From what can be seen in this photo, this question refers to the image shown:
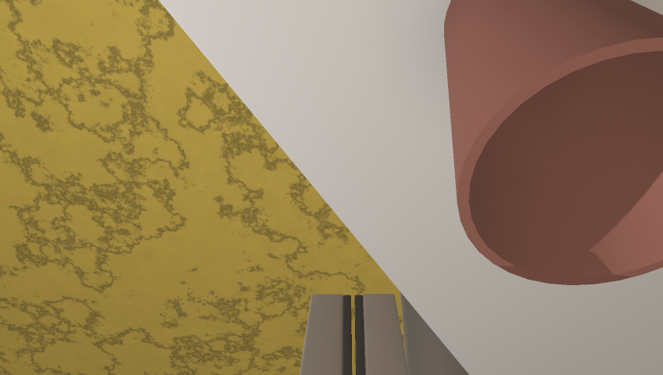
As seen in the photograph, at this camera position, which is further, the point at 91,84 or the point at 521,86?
the point at 91,84

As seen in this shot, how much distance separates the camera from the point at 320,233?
1345mm

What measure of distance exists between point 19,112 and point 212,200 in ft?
1.545

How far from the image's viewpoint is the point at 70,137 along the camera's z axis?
3.895ft

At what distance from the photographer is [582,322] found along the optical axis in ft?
1.107

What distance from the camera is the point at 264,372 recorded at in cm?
176.2

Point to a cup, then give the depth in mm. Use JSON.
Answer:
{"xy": [562, 143], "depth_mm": 190}

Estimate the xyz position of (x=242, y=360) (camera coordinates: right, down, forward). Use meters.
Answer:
(-0.300, 0.586, 1.723)

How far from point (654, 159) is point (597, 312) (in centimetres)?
20.7

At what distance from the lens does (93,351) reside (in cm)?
172.4

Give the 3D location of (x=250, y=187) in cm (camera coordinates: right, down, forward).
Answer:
(-20.0, -0.1, 125.8)

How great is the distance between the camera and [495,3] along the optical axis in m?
0.163

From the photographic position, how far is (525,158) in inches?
7.43

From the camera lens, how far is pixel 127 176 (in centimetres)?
125.4

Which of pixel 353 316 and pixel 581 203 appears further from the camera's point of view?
pixel 353 316

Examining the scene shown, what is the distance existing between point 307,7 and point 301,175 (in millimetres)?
1016

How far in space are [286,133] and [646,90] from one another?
15.4cm

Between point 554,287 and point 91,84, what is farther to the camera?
point 91,84
